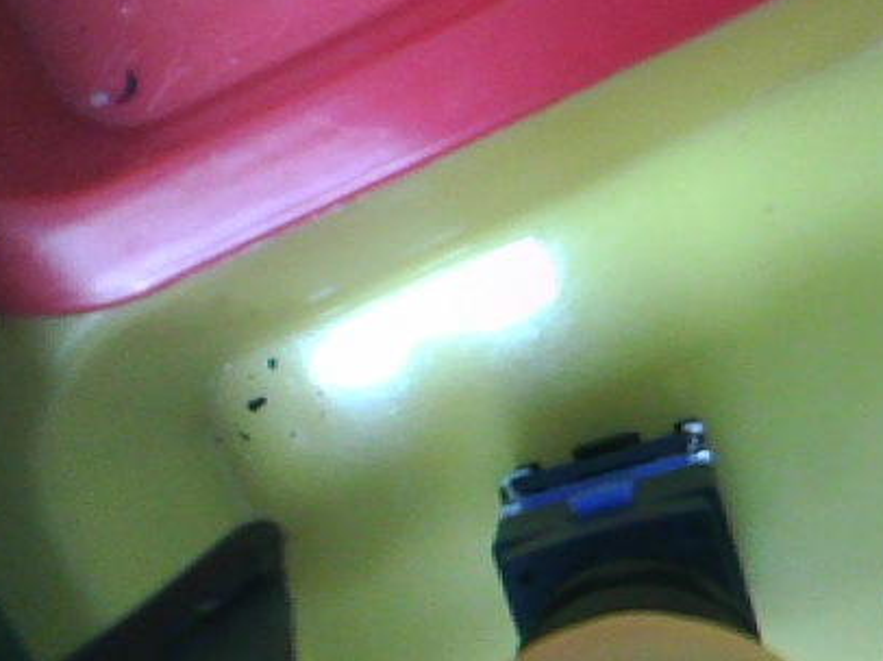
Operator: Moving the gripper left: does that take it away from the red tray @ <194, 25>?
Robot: No
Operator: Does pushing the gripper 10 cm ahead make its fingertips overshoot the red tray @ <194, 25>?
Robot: Yes
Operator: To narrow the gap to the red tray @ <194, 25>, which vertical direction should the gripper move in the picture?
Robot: Up
